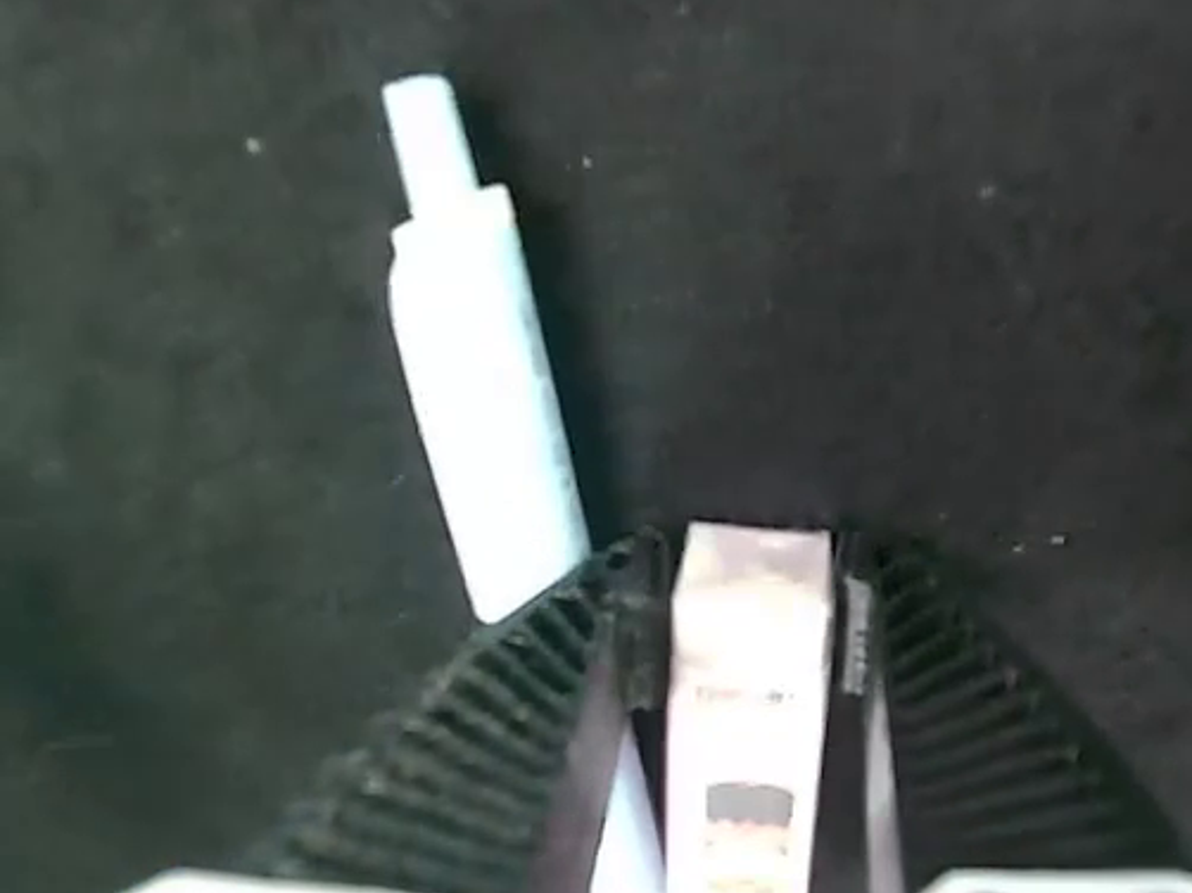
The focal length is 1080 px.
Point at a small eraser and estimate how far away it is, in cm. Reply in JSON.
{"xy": [749, 782], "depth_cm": 12.2}
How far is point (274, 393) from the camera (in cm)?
11.8
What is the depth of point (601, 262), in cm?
10.8
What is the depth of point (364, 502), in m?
0.12
